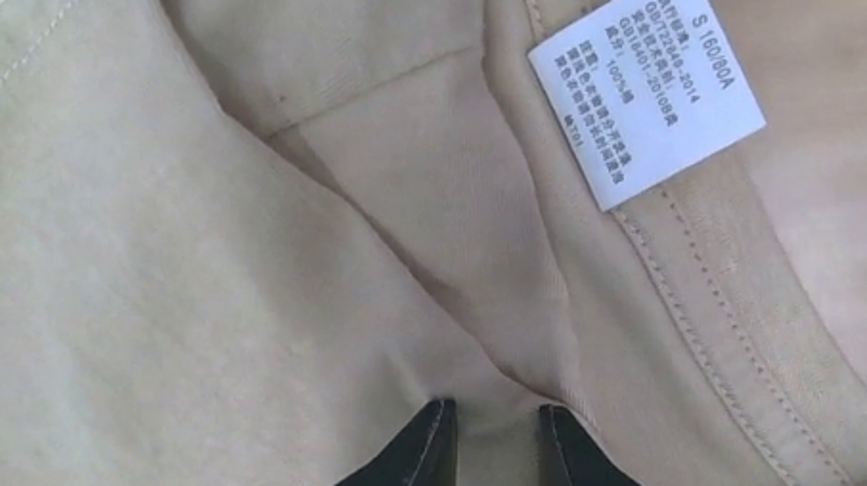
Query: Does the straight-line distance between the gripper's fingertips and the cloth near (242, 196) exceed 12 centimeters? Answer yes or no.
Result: no
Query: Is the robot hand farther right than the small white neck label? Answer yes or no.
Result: no
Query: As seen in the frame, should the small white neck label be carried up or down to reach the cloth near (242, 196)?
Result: down
